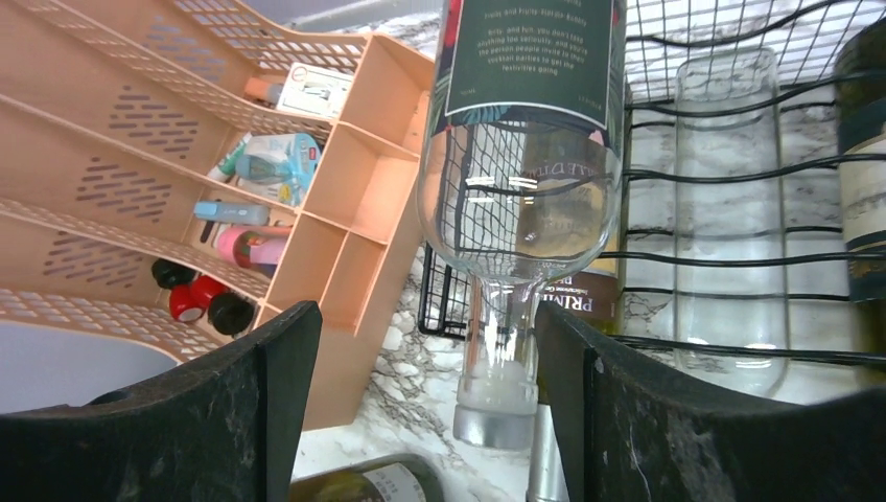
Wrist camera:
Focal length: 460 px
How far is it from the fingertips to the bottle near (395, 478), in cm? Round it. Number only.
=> 21
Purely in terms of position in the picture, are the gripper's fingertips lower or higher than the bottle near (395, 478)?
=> higher
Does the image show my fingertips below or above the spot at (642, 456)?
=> above
